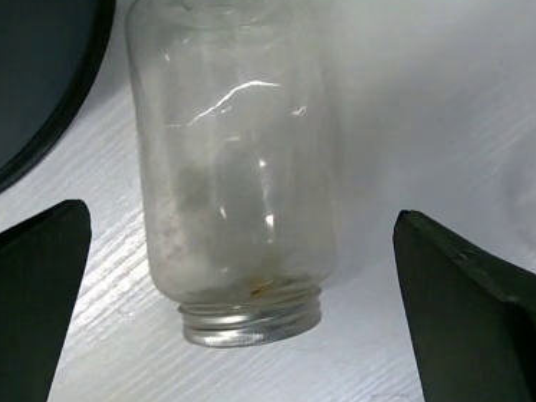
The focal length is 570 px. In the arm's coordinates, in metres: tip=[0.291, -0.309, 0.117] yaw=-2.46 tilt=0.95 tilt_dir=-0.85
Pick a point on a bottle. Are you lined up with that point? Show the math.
Bottle: at (230, 102)
Where the gripper would land if lowered vertically: (261, 210)
Offset right in the image: about -0.014 m
Offset up in the image: about 0.048 m
Image right, in the arm's axes = (cos(yaw), sin(yaw)) = (cos(-2.46), sin(-2.46)) = (-0.777, -0.630)
Image up, in the arm's axes = (-sin(yaw), cos(yaw)) = (0.630, -0.777)
Move = offset right * image right + offset up * image up = -0.014 * (-0.777, -0.630) + 0.048 * (0.630, -0.777) = (0.041, -0.028) m
New position = tip + move = (0.291, -0.309) + (0.041, -0.028) = (0.332, -0.337) m
Distance to move = sqrt(0.041^2 + (-0.028)^2) = 0.050 m
Lined up (within 0.02 m)? 0.050 >= 0.02, so no
